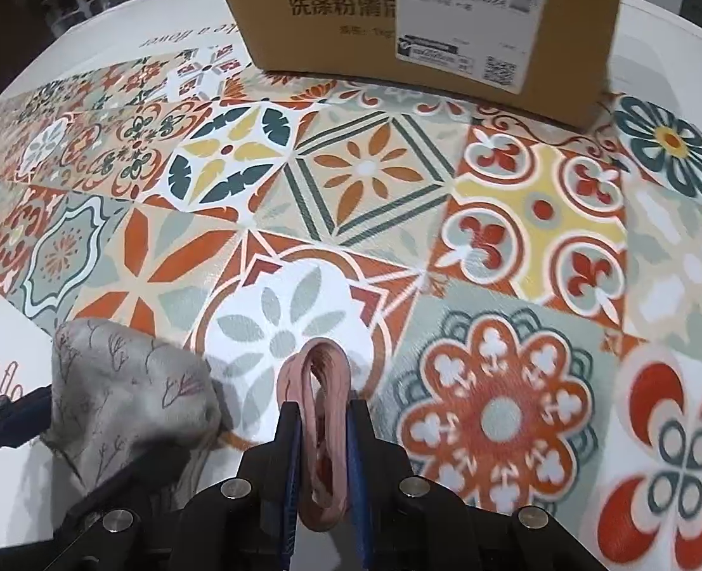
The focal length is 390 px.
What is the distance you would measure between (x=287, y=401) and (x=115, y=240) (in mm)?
161

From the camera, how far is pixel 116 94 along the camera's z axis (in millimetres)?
303

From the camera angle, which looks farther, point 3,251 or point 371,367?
point 3,251

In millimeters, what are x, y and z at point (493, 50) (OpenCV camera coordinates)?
(75, -122, 166)

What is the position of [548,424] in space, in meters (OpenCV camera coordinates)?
(0.073, 0.049, 0.123)

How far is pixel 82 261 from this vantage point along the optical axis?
19.9 centimetres

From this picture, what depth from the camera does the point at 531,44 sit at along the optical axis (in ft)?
0.50

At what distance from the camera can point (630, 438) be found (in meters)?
0.11

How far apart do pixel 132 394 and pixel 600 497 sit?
0.587 feet

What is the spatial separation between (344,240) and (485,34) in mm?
130

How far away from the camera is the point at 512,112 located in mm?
198

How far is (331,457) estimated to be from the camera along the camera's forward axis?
0.347 ft

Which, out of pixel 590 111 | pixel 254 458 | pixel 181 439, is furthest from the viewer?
pixel 590 111

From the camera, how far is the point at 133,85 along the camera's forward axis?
30.3 centimetres

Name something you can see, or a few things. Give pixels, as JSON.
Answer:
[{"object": "folded pink cloth", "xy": [319, 424]}]

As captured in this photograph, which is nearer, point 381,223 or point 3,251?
point 381,223

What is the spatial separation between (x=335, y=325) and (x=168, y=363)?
66 millimetres

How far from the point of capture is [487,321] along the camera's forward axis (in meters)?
0.14
